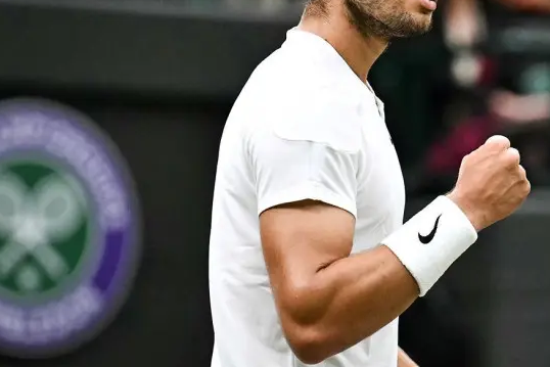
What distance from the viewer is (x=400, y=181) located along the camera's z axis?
6.09 meters

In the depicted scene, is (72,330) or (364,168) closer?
(364,168)

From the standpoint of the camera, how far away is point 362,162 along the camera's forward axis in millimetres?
5831

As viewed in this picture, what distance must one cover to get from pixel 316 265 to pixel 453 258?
0.93 feet

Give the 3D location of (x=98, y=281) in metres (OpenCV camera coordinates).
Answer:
(-0.66, 0.37, 13.41)

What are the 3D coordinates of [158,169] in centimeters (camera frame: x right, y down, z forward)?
(-44, -5, 1369)

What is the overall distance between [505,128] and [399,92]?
63cm

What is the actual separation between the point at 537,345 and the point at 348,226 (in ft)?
27.1

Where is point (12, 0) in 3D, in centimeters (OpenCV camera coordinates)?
(-96, -67, 1321)

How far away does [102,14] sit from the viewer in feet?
44.3

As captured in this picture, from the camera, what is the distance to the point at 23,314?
13.2 m

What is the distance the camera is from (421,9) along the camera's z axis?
602cm

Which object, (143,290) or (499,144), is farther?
(143,290)

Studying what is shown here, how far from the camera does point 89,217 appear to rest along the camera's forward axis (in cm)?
1338

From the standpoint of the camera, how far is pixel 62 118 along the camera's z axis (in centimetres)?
1336

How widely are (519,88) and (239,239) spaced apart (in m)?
8.32

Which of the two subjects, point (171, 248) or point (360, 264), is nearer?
point (360, 264)

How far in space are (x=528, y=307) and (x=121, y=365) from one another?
1.59m

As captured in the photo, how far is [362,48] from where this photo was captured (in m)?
6.12

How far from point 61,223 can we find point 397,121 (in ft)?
4.91

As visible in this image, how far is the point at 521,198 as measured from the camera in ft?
19.3
